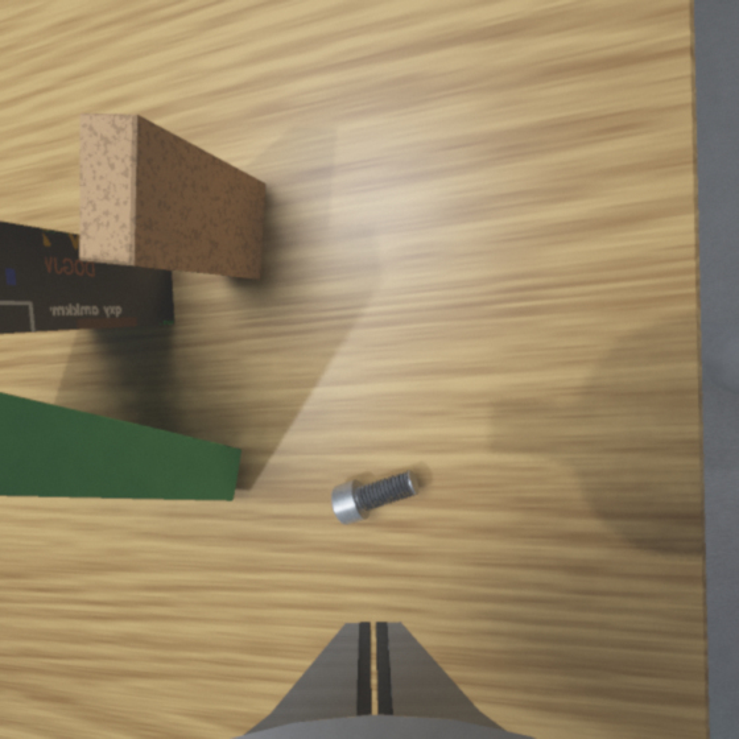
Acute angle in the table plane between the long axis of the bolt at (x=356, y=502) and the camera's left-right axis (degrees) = 23
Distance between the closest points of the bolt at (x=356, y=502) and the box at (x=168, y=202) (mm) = 87
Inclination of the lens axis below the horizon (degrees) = 74
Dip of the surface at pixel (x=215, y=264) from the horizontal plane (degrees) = 90
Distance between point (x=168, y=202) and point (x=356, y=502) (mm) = 118
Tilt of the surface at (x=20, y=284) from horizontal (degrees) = 90
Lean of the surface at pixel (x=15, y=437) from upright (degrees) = 0
